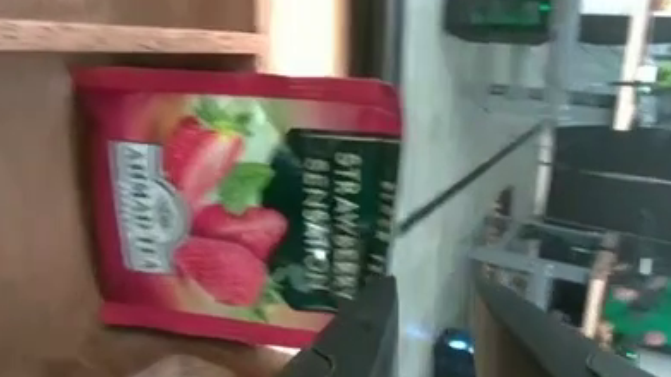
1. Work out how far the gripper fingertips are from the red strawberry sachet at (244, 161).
5.0 centimetres
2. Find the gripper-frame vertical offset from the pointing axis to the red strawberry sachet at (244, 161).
up: 2.1 centimetres
